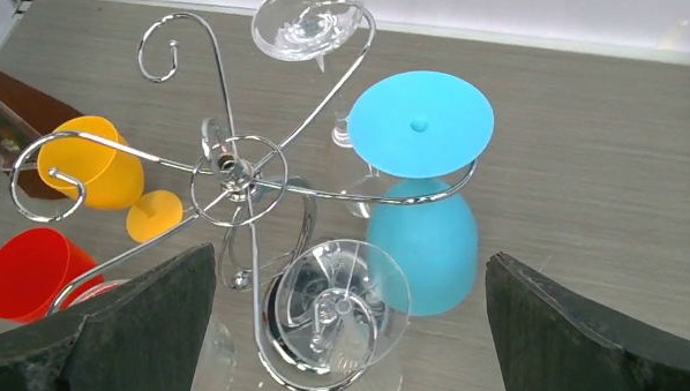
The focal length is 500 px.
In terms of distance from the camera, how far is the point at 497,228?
23.01 inches

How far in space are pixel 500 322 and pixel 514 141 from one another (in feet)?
1.773

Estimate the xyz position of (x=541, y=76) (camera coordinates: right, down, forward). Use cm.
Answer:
(26.7, -16.1, 67.1)

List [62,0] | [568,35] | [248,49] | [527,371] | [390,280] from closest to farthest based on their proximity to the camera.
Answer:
[527,371] → [390,280] → [568,35] → [248,49] → [62,0]

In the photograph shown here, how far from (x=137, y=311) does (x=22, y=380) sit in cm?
3.4

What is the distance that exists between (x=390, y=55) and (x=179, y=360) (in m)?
0.652

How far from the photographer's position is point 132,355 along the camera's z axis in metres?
0.095

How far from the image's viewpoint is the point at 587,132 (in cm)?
62.5

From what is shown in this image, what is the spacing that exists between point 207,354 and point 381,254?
11.3 centimetres

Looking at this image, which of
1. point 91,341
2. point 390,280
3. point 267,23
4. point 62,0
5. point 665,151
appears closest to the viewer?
point 91,341

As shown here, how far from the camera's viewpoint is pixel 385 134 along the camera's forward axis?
0.850 ft

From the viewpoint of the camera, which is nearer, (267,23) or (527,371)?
(527,371)

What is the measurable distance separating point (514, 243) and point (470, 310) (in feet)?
0.314

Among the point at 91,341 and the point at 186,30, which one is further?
the point at 186,30

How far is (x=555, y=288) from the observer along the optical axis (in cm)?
10.7

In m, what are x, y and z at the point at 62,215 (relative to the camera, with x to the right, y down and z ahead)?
(-0.359, 0.025, 0.638)

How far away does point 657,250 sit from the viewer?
550mm

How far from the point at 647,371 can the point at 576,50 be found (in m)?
0.719

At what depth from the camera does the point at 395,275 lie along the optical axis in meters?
0.226

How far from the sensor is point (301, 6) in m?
0.305

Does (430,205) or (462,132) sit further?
(430,205)

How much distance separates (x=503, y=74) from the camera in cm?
68.0

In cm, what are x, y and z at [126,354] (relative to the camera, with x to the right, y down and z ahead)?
(-4.1, 3.0, 9.3)
